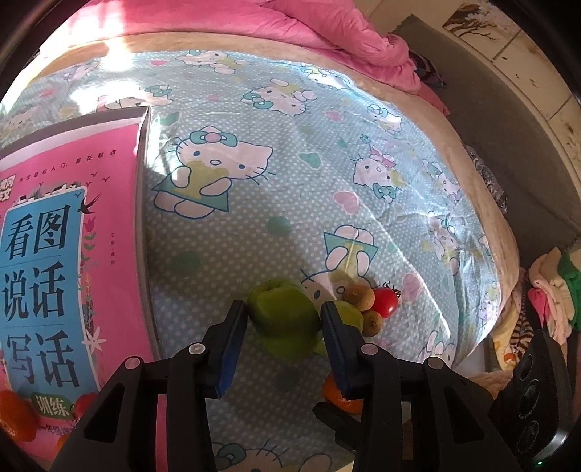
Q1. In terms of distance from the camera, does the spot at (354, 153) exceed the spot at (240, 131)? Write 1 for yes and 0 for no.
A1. 1

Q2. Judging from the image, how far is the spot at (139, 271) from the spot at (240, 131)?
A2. 174 mm

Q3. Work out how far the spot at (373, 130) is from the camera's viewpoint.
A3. 325 mm

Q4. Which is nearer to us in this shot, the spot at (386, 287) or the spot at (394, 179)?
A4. the spot at (386, 287)

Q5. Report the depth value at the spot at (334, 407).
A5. 104 mm

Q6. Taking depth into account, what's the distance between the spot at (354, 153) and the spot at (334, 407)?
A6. 285 mm

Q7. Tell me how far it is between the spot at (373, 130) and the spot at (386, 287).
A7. 280 mm

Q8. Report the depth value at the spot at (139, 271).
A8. 123 mm

